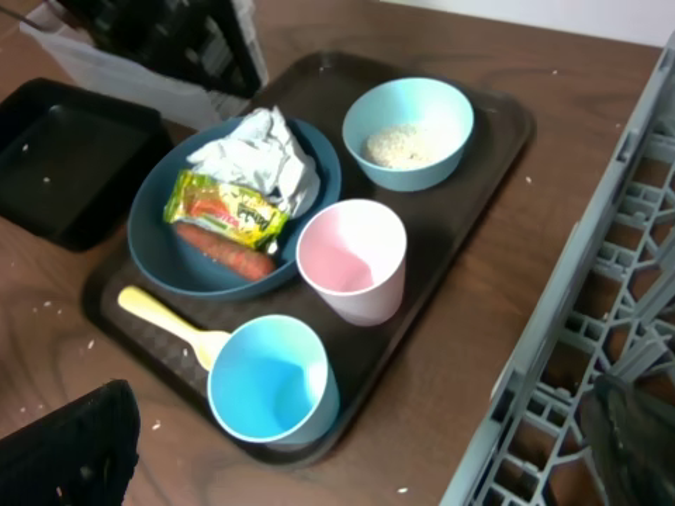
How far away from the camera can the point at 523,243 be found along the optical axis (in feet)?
1.249

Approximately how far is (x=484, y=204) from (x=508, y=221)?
0.084 ft

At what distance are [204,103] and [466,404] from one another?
1.323ft

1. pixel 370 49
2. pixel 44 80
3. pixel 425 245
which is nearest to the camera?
pixel 425 245

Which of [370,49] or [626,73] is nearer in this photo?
[626,73]

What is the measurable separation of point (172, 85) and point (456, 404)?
0.416 m

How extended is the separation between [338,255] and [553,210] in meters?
0.196

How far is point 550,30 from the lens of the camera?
515 mm

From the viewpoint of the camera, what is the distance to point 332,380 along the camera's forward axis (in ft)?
0.985

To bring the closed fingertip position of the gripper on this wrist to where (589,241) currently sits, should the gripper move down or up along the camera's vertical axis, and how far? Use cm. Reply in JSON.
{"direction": "up", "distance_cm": 4.2}

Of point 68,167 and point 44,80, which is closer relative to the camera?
point 68,167

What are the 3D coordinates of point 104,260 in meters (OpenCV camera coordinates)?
(-0.237, 0.008, 0.471)

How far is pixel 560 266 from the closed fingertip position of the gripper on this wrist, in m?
0.209

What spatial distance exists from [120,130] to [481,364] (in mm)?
518

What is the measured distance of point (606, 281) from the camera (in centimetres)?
33.9

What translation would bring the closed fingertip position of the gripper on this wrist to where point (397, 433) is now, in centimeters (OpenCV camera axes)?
(4.0, 9.5, 23.0)

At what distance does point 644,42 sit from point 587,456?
17.21 inches

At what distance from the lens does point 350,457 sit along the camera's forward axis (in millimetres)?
323

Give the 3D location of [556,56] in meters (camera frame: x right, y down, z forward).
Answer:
(0.241, -0.216, 0.490)

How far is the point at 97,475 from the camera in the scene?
3.34 inches

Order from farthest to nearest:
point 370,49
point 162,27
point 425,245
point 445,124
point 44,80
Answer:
point 44,80 → point 370,49 → point 445,124 → point 425,245 → point 162,27

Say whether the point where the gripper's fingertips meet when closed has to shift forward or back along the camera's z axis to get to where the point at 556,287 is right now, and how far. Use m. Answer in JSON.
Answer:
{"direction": "forward", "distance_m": 0.159}

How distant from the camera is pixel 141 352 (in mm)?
404

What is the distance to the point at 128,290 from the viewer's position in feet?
1.412

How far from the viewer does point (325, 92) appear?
539mm

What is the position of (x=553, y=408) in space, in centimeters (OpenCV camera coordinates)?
(14.5, 10.4, 30.0)

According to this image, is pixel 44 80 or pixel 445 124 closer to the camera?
pixel 445 124
